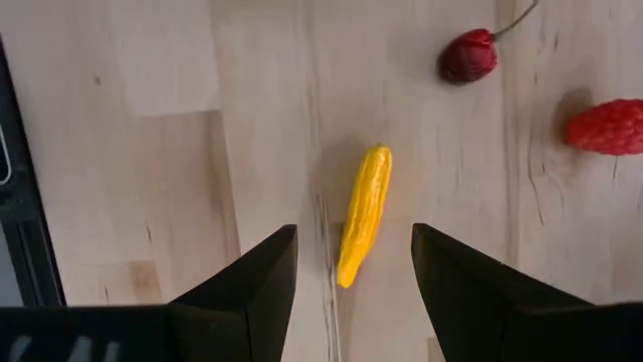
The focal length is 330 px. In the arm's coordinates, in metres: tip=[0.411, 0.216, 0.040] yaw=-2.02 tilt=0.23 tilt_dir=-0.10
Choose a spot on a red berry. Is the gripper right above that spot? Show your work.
Red berry: at (605, 128)
Spot straight below the gripper: (358, 214)
Gap right in the image ≈ 0.097 m
Gap up in the image ≈ 0.038 m
Image right, in the arm's axes = (cos(yaw), sin(yaw)) = (cos(-2.02), sin(-2.02)) = (-0.434, -0.901)
Image up, in the arm's axes = (-sin(yaw), cos(yaw)) = (0.901, -0.434)
Move = gap right * image right + gap up * image up = 0.097 * (-0.434, -0.901) + 0.038 * (0.901, -0.434) = (-0.008, -0.104) m
New position = tip + move = (0.411, 0.216) + (-0.008, -0.104) = (0.403, 0.112) m
Distance to move = sqrt((-0.008)^2 + (-0.104)^2) = 0.104 m
Lined up (within 0.02 m)? 0.104 >= 0.02, so no
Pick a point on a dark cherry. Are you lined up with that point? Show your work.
Dark cherry: at (467, 56)
Spot straight below the gripper: (358, 214)
Gap right in the image ≈ 0.041 m
Gap up in the image ≈ 0.064 m
Image right, in the arm's axes = (cos(yaw), sin(yaw)) = (cos(-2.02), sin(-2.02)) = (-0.434, -0.901)
Image up, in the arm's axes = (-sin(yaw), cos(yaw)) = (0.901, -0.434)
Move = gap right * image right + gap up * image up = 0.041 * (-0.434, -0.901) + 0.064 * (0.901, -0.434) = (0.040, -0.065) m
New position = tip + move = (0.411, 0.216) + (0.040, -0.065) = (0.451, 0.151) m
Distance to move = sqrt(0.040^2 + (-0.065)^2) = 0.076 m
Lined up (within 0.02 m)? 0.076 >= 0.02, so no
